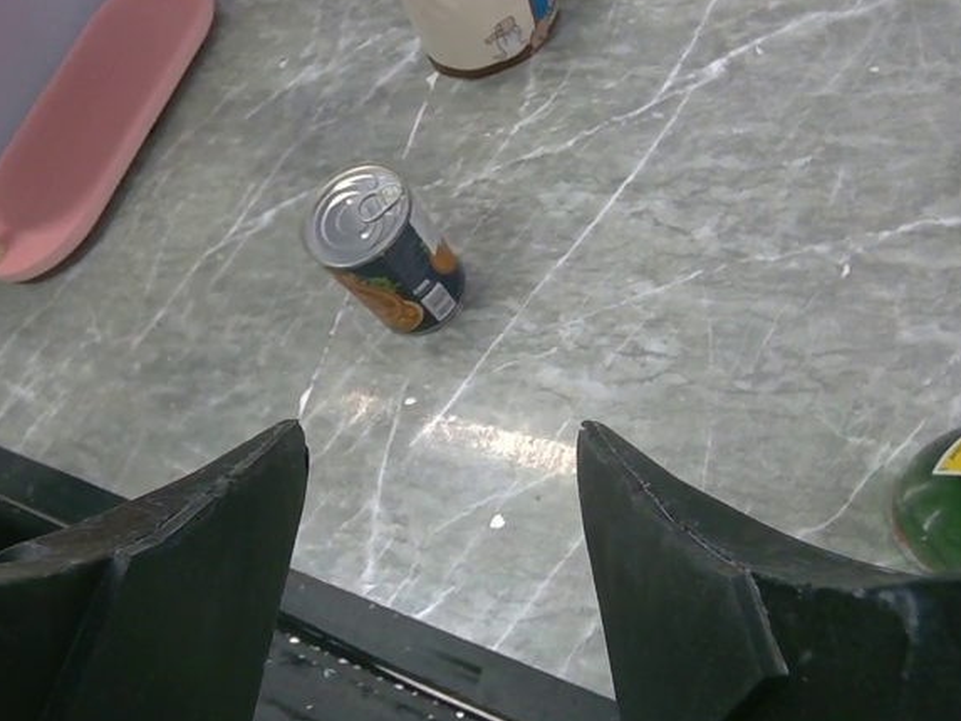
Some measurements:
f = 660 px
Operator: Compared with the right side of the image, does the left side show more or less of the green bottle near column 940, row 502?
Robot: Less
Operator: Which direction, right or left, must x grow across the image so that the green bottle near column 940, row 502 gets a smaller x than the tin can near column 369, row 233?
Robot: Left
